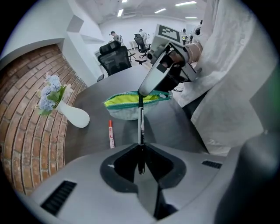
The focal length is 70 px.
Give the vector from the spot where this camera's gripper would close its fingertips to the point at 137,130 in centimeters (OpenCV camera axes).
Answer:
(-2.0, 2.5, 16.5)

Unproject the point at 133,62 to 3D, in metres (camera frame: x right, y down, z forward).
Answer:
(-0.301, -2.217, 2.552)

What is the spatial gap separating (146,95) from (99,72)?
138.2cm

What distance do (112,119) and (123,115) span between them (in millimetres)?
188

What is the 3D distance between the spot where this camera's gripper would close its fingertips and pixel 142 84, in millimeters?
111

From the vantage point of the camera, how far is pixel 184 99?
27.0 cm

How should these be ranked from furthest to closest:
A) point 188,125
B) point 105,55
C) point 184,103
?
point 105,55 → point 184,103 → point 188,125

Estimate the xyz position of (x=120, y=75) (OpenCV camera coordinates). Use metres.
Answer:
(-0.189, -0.343, 0.556)

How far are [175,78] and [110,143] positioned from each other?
34.5 cm

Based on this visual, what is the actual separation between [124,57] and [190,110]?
1.260 metres

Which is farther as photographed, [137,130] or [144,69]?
[144,69]

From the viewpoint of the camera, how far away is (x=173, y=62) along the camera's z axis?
0.118 m

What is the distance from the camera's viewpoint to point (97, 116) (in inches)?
13.89

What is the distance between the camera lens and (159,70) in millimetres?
115

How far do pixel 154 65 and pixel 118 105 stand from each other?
110 mm

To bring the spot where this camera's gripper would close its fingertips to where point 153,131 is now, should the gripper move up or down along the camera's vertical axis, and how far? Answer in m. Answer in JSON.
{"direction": "down", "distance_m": 0.027}

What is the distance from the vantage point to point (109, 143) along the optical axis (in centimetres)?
26.3

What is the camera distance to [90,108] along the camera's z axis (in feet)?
1.308

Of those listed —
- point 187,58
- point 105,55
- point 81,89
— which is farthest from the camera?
point 105,55

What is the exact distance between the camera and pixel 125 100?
0.140m

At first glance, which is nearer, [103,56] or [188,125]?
[188,125]

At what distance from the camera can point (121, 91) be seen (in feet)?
1.383

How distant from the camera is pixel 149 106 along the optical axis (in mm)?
154

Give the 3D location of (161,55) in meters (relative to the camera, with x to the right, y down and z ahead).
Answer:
(0.043, -0.114, 0.106)

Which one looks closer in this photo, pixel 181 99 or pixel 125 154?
pixel 125 154

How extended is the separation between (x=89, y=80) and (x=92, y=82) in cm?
5.4

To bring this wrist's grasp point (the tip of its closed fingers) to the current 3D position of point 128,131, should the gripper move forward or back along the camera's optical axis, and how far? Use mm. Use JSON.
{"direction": "forward", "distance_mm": 169}
